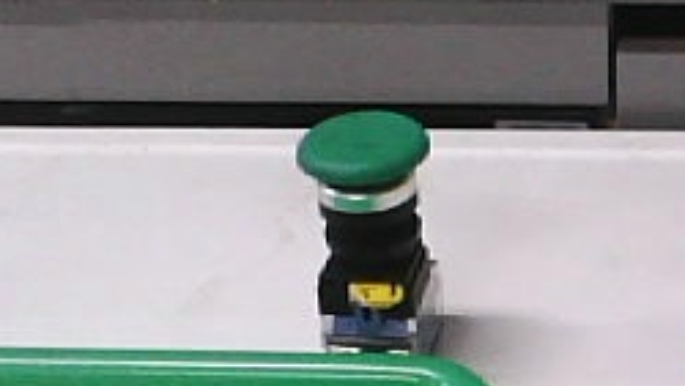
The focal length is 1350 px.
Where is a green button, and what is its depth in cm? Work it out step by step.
Pixel: (363, 149)
Endpoints: (300, 149), (428, 149)
Apparent span = 428 - 300 = 128 px
True span: about 3.7 cm
Distance = focal length * true span / apparent span = 1350 * 3.7 / 128 = 39.0 cm
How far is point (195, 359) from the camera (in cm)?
38.3
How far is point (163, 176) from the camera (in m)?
0.533
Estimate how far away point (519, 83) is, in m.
0.559
